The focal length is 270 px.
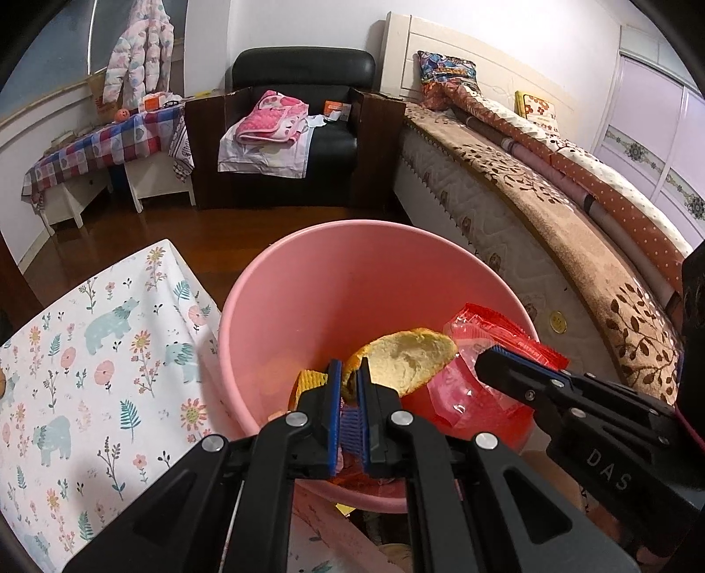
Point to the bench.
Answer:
(88, 375)

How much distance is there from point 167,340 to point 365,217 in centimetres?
109.4

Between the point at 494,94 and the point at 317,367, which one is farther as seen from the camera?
the point at 494,94

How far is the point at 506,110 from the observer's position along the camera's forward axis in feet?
2.439

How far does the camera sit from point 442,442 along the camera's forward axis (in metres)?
0.066

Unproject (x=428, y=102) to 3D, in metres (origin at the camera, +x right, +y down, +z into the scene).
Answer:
(0.398, -0.994, 1.071)

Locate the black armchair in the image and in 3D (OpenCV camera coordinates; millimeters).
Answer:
(332, 153), at (-69, -580, 969)

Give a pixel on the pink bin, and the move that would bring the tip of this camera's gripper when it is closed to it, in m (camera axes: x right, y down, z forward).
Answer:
[309,286], offset (-0.037, -0.046, 0.111)

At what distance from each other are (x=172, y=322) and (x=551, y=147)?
3.082 feet

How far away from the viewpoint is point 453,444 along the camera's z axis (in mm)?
70

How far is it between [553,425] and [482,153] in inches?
31.59

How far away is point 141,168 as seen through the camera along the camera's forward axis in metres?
0.903

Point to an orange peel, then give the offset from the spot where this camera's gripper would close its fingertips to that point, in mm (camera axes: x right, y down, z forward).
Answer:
[406,357], offset (29, -4, 7)

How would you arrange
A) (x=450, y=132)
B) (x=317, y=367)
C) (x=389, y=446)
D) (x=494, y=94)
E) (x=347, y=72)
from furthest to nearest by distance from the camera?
(x=494, y=94) > (x=347, y=72) > (x=450, y=132) > (x=317, y=367) > (x=389, y=446)

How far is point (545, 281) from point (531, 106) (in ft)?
5.589

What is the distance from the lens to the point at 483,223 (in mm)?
588

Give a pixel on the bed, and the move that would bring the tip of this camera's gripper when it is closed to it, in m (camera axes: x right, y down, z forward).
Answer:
(551, 228), offset (0.372, -0.165, 0.259)

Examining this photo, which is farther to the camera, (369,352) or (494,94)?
(494,94)

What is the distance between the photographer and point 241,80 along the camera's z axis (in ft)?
3.385

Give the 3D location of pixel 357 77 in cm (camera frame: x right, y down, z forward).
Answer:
(3.7, -121.3, 112.4)

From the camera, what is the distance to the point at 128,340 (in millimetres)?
161

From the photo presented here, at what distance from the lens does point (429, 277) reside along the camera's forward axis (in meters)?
0.253
